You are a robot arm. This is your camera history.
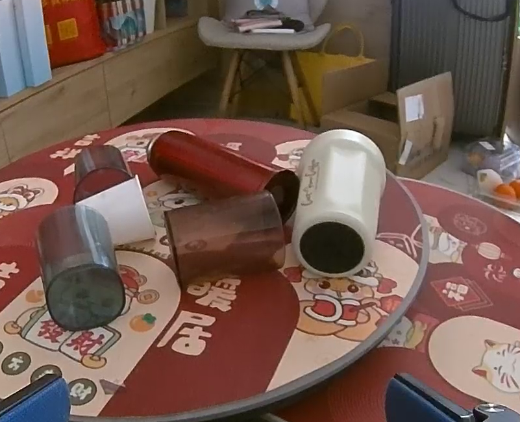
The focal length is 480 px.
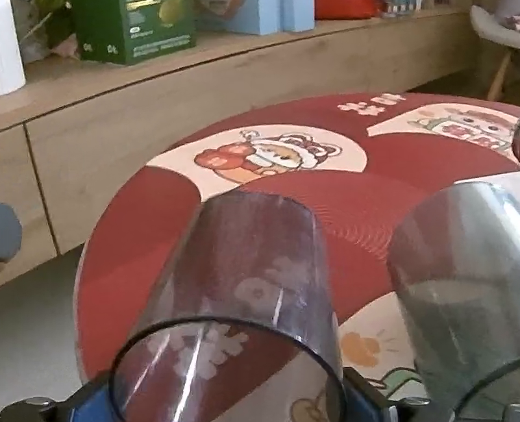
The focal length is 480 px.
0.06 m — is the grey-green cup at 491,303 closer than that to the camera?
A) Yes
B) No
B
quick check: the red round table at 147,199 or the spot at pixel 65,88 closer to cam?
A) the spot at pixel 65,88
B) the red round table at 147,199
B
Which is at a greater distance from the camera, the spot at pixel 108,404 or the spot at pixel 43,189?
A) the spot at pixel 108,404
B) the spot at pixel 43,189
B
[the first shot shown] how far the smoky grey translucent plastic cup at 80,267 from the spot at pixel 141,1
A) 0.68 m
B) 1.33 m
B
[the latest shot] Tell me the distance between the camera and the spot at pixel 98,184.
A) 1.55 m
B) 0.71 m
B
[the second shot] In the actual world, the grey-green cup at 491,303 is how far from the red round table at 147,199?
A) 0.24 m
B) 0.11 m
A
